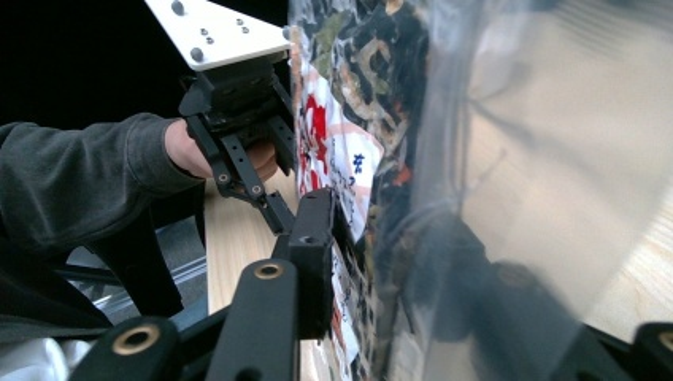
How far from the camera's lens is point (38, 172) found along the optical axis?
1.057 feet

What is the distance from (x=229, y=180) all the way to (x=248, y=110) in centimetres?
5.6

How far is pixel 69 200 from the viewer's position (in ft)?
1.087

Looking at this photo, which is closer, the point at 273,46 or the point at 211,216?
the point at 273,46

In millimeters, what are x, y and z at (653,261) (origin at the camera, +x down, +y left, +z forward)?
(42, -186, 201)

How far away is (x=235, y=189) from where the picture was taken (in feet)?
0.742

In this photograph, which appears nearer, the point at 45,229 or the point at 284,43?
the point at 284,43

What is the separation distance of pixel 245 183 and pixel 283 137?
0.152 ft

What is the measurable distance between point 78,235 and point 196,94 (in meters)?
0.227

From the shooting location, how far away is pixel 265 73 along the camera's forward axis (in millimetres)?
232

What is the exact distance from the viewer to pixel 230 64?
21.8 cm

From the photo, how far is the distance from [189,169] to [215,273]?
0.097 meters

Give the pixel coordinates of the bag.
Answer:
[357, 159]

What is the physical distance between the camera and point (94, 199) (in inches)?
13.15

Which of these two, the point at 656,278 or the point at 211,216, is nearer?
the point at 656,278

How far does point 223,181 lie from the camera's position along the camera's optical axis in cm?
22.1

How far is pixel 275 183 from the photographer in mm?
385

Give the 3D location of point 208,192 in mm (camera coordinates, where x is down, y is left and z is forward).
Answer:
(3, 152, 413)
